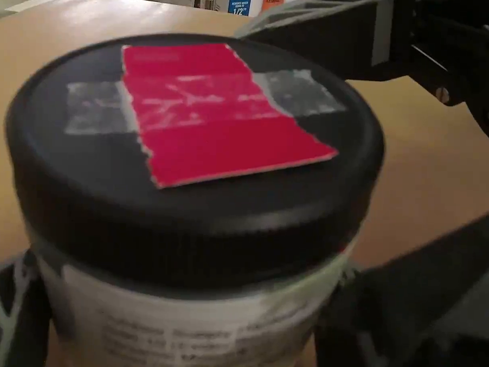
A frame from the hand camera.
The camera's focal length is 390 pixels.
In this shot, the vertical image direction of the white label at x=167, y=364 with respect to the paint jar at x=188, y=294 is down.
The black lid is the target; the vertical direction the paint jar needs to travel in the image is up.
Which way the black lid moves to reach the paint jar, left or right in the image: right.
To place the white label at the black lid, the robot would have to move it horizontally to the left in the image.
